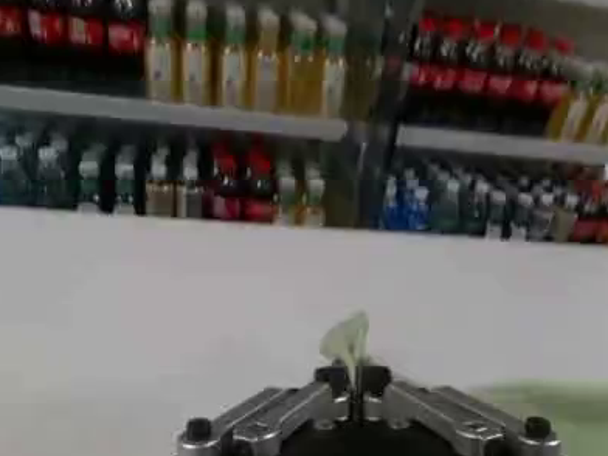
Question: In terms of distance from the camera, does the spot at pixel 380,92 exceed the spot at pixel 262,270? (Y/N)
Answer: Y

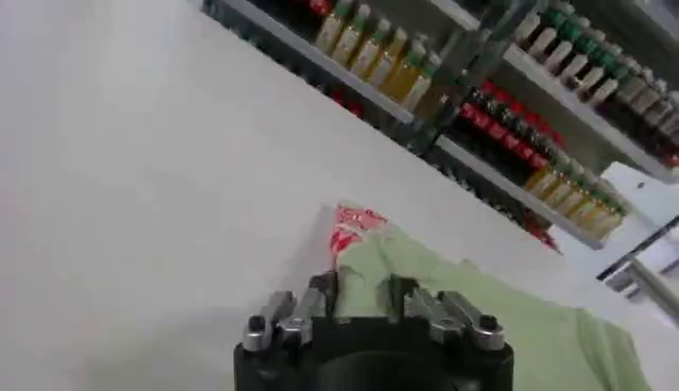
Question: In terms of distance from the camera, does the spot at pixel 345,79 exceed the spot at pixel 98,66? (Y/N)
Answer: Y

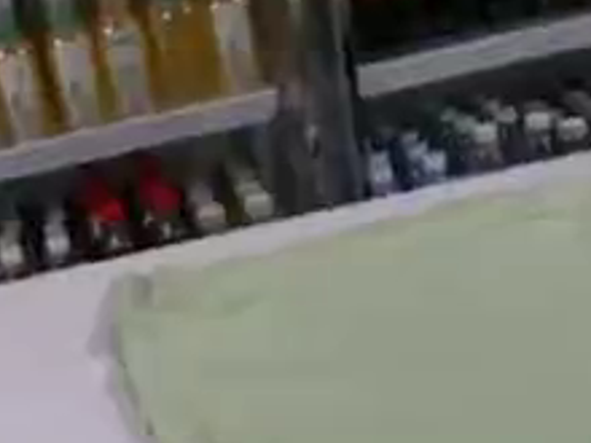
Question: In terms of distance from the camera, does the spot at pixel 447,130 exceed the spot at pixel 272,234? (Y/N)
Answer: Y

